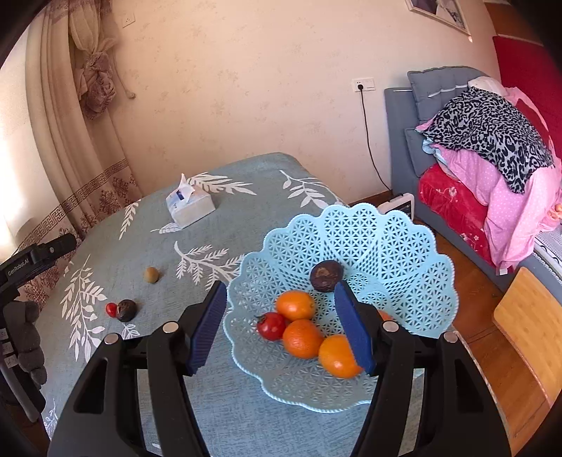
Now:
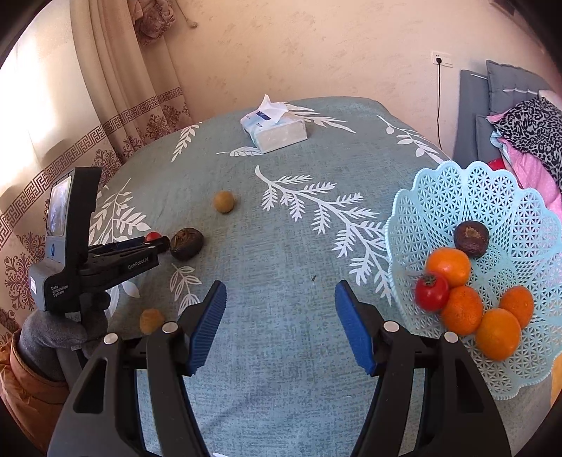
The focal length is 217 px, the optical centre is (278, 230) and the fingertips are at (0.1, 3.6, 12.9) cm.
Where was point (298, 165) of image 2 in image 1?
[204, 236]
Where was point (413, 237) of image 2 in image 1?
[268, 286]
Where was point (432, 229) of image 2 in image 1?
[290, 275]
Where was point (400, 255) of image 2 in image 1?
[249, 303]
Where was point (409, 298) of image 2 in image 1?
[256, 334]
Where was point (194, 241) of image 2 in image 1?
[129, 308]
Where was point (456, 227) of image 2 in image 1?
[314, 269]
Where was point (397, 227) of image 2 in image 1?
[245, 283]
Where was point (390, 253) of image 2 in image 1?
[232, 303]
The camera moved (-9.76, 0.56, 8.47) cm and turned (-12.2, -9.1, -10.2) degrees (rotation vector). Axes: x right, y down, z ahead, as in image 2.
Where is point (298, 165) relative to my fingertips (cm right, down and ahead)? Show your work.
Same point in image 1: (204, 236)
Lens distortion: too large to triangulate
Depth ≈ 31.0 cm
Right of the camera ≈ 3.0 cm
Down from the camera ≈ -9.7 cm
Offset = (right, down, depth) - fingertips = (3.0, -9.7, 31.0) - (0.1, 3.6, 12.9) = (2.9, -13.3, 18.1) cm
Would closing now pinch that exact spot? no
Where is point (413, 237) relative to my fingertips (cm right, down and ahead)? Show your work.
Same point in image 1: (268, 286)
Lens distortion: too large to triangulate
Depth ≈ 16.1 cm
Right of the camera ≈ 11.7 cm
Down from the camera ≈ 0.5 cm
Offset = (right, down, depth) - fingertips = (11.7, 0.5, 16.1) - (0.1, 3.6, 12.9) = (11.6, -3.1, 3.2) cm
Would closing now pinch that exact spot? no
